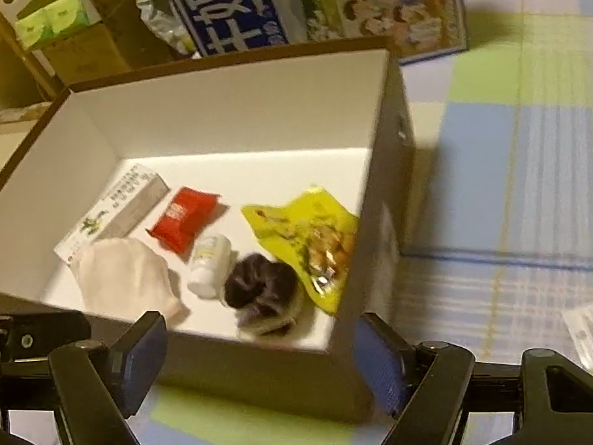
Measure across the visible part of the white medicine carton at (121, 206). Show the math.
Actual span ≈ 12.4 cm
Opposite edges: (66, 262), (156, 172)
Apparent span = √((156 − 66)² + (262 − 172)²) = 127 px
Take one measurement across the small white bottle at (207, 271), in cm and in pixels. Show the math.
Actual span ≈ 5.4 cm
Opposite edges: (198, 297), (221, 234)
Apparent span = √((221 − 198)² + (297 − 234)²) = 67 px
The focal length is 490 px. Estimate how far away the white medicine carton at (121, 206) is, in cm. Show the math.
Depth = focal length × actual span ÷ apparent span = 490 × 12.4 ÷ 127 = 47.8 cm
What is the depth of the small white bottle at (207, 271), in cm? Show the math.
Depth = focal length × actual span ÷ apparent span = 490 × 5.4 ÷ 67 = 39.5 cm
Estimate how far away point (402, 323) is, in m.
0.314
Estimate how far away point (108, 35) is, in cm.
115.0
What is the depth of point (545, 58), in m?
0.426
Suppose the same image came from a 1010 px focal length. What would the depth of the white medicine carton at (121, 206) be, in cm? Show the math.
Depth = focal length × actual span ÷ apparent span = 1010 × 12.4 ÷ 127 = 98.6 cm
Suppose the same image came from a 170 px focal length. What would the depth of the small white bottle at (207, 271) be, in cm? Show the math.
Depth = focal length × actual span ÷ apparent span = 170 × 5.4 ÷ 67 = 13.7 cm
